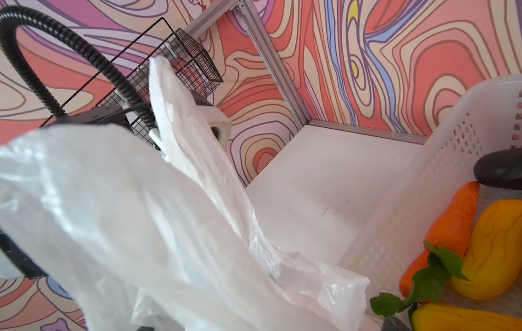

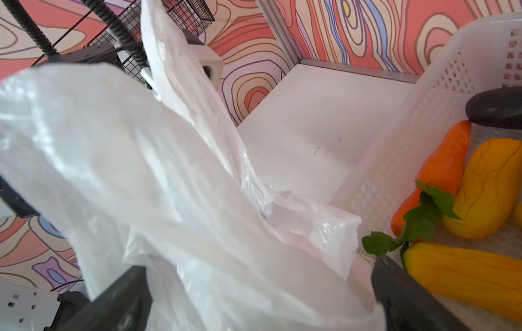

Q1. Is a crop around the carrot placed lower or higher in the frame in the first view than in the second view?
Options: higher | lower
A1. lower

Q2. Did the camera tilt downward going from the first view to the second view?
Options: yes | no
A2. yes

